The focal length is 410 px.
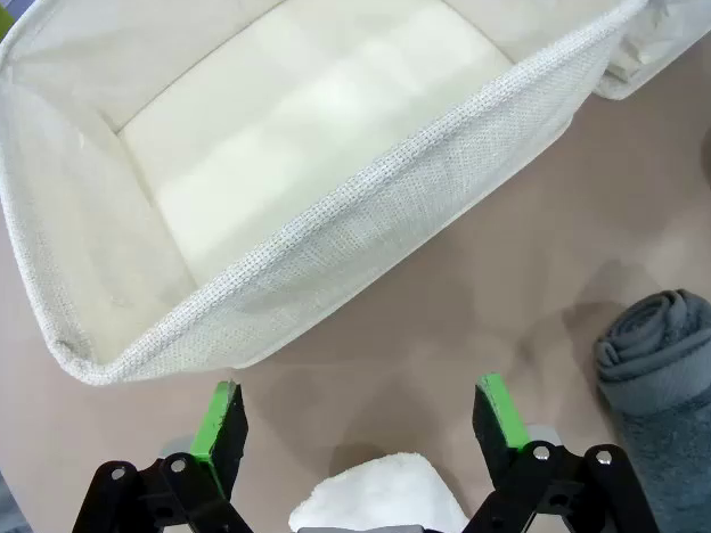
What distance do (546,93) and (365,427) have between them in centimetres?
19.7

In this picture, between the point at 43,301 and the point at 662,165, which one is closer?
the point at 43,301

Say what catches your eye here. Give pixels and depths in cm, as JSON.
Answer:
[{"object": "grey towel", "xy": [662, 392], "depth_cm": 15.1}]

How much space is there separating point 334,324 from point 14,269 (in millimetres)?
297

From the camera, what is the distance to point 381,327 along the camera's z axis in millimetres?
238

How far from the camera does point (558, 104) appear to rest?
150mm

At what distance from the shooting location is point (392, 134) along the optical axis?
0.810 feet

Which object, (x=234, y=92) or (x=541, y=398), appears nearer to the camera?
(x=541, y=398)

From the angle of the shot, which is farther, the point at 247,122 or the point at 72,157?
the point at 247,122

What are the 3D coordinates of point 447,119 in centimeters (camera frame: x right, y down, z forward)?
(2.5, -4.1, 10.8)

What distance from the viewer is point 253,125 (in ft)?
0.851

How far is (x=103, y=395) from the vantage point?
0.836ft

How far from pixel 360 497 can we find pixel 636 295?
20.2 centimetres

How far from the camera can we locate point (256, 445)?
237 millimetres

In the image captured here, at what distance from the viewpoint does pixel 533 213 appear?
23.4 cm

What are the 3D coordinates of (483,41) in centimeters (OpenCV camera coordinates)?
(8.8, -15.5, 24.7)

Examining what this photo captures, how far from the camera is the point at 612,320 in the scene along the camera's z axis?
0.220 meters
